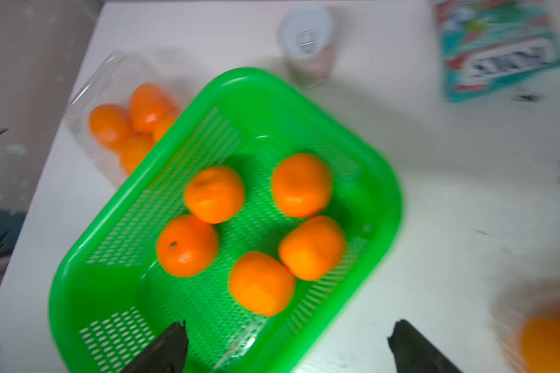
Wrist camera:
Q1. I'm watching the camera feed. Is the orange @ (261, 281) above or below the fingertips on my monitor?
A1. In the shot, the orange @ (261, 281) is above the fingertips.

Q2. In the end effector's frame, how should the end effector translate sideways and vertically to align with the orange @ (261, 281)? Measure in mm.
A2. You'd move 33 millimetres left and 95 millimetres down.

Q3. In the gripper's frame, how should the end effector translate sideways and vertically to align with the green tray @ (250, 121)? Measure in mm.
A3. It's 60 millimetres left and 38 millimetres up.

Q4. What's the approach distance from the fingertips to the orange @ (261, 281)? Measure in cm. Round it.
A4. 12 centimetres or so.

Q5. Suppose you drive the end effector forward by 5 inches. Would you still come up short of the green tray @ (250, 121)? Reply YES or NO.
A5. YES

